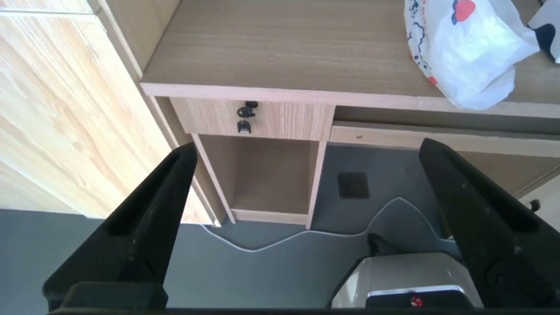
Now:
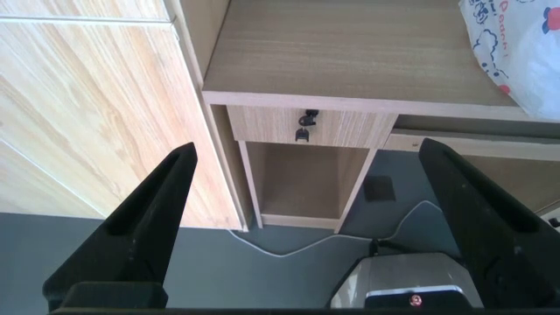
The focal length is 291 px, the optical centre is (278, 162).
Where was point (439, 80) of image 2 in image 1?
[373, 71]
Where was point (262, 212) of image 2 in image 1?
[232, 207]
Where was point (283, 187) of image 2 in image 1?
[254, 183]
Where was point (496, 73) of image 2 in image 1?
[425, 65]
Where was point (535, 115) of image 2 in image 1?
[460, 105]
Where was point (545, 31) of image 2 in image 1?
[454, 23]
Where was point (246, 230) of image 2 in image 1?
[218, 225]
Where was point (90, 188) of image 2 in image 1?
[57, 182]
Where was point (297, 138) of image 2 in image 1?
[240, 130]
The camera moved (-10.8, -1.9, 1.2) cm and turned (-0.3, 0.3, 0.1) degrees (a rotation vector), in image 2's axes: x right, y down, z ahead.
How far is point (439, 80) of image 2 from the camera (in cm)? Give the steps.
Same point in image 1: (373, 71)
Lens distortion: small
With the camera's turn undone = (373, 71) rotated by (0.3, -0.3, -0.1) degrees = (371, 69)
Disparity in x = 371 − 439 = -68 px
Pixels from centre = 371 − 278 = 93 px
Depth = (focal length × move right − pixels from centre × move ahead) ÷ disparity = (291 × (-10.8) − 93 × 1.2) ÷ (-68) = (-3142.8 − 111.6) ÷ (-68) = -3254.4 ÷ (-68) = 47.9 cm
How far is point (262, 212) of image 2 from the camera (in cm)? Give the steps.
Same point in image 1: (232, 207)
Lens distortion: small
With the camera's turn undone = (232, 207) rotated by (0.3, -0.3, -0.1) degrees = (231, 206)
Disparity in x = 231 − 262 = -31 px
Pixels from centre = 231 − 278 = -47 px
Depth = (focal length × move right − pixels from centre × move ahead) ÷ disparity = (291 × (-10.8) − (-47) × 1.2) ÷ (-31) = (-3142.8 − (-56.4)) ÷ (-31) = -3086.4 ÷ (-31) = 99.6 cm
